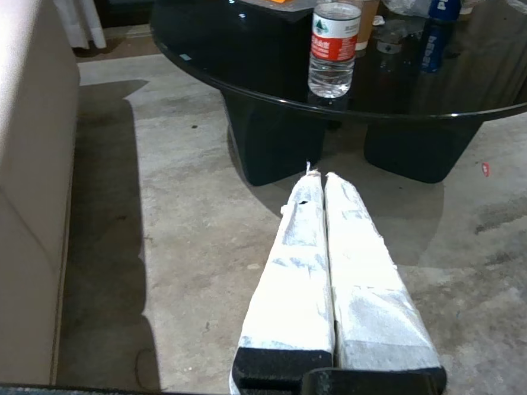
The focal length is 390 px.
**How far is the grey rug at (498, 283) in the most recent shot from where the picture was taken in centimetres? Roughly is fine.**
83

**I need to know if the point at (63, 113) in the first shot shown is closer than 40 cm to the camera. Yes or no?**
No

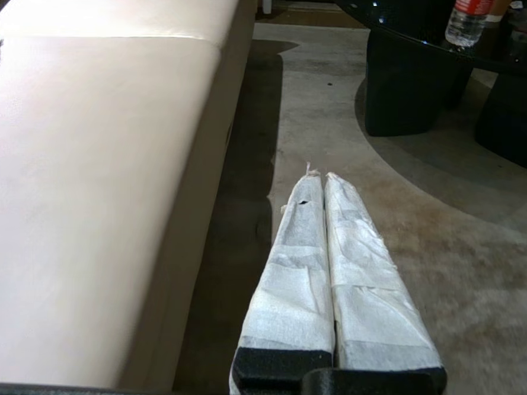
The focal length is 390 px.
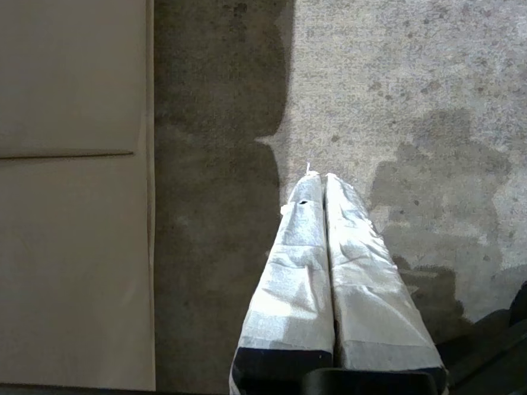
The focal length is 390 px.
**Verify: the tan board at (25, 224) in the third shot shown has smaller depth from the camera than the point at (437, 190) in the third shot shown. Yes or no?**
Yes

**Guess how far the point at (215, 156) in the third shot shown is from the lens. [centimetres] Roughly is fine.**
53

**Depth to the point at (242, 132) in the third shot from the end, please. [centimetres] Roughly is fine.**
91

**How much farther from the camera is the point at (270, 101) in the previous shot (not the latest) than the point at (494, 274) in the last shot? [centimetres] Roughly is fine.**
87

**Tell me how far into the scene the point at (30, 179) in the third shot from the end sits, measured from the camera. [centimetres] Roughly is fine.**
62

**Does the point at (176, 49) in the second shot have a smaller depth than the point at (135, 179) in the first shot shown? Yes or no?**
Yes

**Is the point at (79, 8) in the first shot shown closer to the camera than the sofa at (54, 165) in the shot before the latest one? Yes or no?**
No

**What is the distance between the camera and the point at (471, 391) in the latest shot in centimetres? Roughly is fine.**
32

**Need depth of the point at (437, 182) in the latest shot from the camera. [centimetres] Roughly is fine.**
50

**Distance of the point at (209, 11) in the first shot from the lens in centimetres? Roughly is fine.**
85

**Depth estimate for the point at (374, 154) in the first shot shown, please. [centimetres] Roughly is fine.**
109

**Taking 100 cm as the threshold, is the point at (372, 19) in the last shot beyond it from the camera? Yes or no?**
No

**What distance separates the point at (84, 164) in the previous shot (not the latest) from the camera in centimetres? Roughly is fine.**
47

